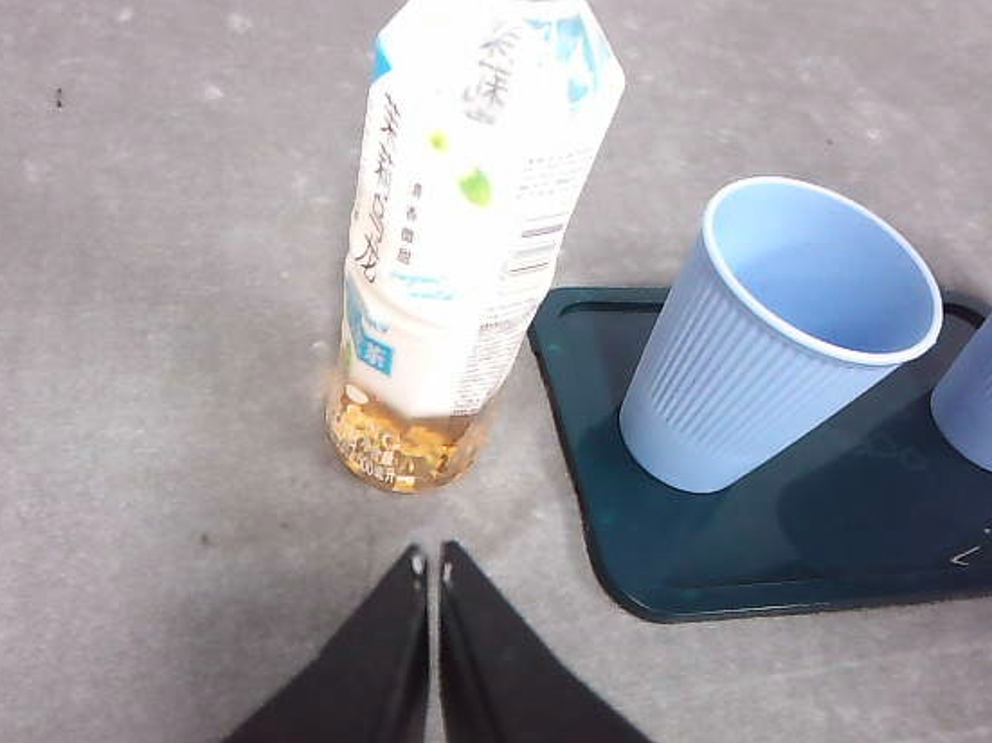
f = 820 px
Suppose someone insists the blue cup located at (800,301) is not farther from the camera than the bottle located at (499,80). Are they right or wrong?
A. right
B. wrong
B

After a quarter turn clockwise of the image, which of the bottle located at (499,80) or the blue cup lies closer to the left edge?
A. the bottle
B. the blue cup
B

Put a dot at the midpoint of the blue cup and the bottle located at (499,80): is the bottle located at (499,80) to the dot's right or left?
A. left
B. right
A

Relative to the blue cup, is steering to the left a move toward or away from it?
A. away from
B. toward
A

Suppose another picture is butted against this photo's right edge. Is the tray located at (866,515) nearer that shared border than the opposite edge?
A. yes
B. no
A

